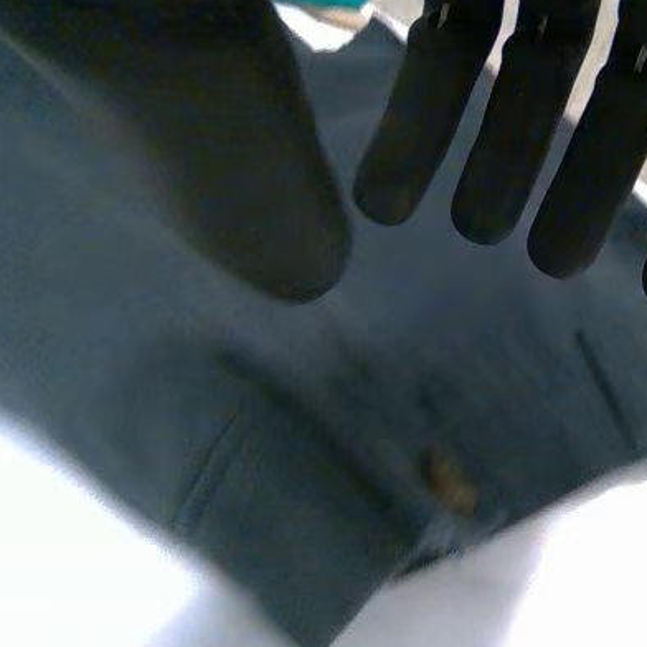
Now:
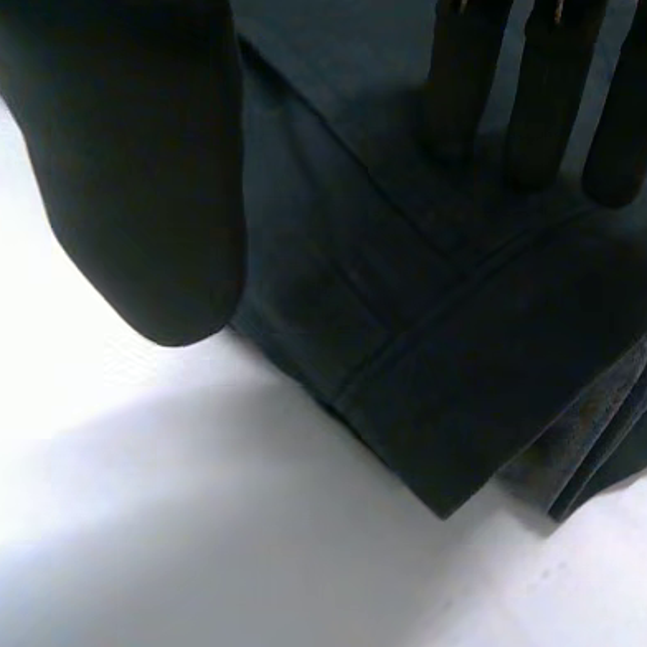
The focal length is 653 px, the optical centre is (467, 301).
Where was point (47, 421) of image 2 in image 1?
out of view
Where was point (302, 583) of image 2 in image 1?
out of view
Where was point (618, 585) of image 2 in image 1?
out of view
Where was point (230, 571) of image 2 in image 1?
out of view
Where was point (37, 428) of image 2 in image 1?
out of view
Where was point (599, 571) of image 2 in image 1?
out of view
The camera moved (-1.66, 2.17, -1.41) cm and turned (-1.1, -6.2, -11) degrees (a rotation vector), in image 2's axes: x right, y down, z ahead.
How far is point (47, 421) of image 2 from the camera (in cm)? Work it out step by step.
In image 1: out of view, so can't triangulate
Depth by eye ≈ 15.4 cm
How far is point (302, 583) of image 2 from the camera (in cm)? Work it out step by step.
In image 1: out of view, so can't triangulate
Depth by eye ≈ 15.6 cm
